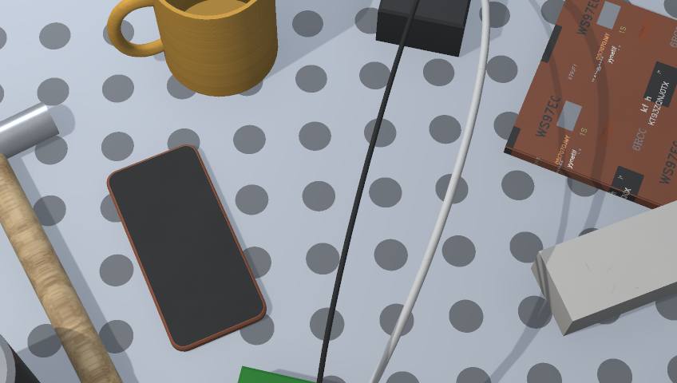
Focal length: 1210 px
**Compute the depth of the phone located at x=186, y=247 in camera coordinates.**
87.3 centimeters

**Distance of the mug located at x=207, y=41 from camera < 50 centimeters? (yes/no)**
no

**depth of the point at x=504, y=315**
86.4 centimeters

